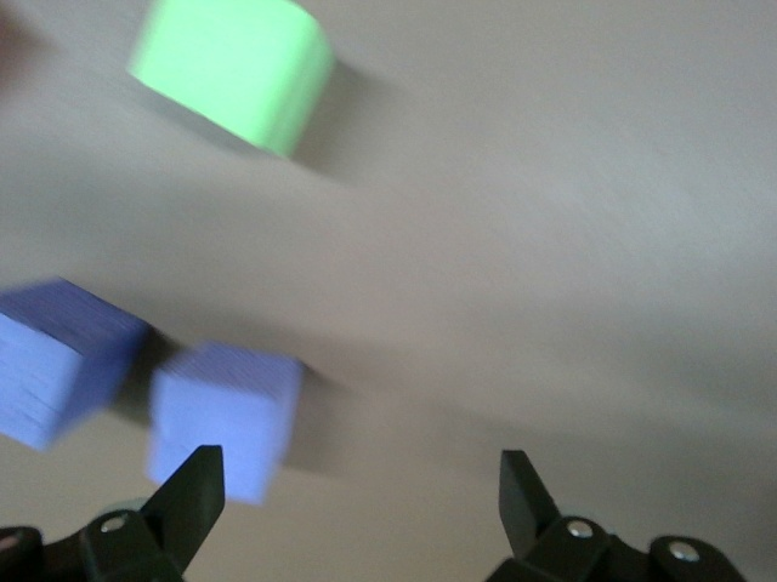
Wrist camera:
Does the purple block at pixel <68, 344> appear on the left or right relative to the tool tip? Left
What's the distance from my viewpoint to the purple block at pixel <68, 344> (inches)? 9.0 in
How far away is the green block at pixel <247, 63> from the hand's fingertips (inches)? 6.8 in
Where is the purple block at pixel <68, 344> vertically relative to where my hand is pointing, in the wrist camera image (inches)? 1.3 in up
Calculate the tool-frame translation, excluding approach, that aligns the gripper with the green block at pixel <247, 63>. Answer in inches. 2.0 in left and 6.2 in up
